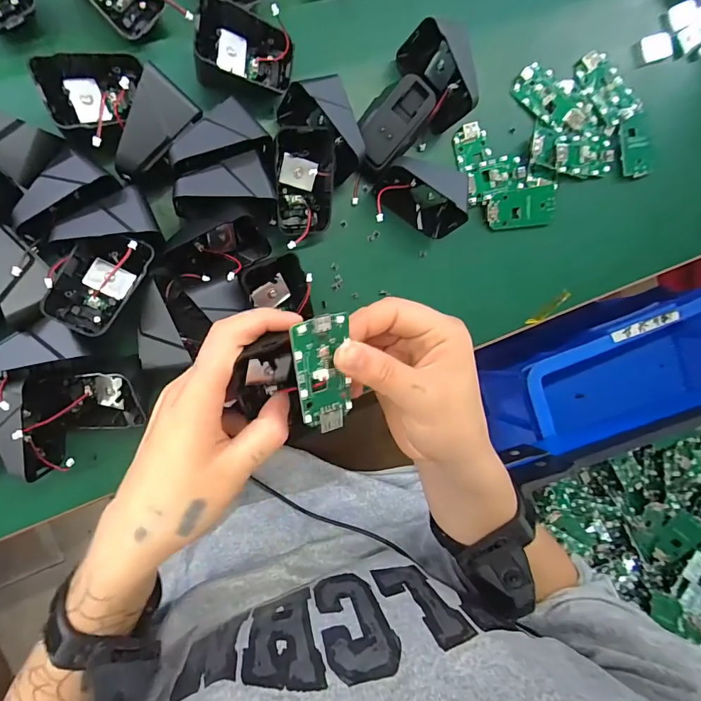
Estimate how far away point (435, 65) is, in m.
0.291
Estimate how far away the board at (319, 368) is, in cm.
21.4
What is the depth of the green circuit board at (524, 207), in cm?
34.4
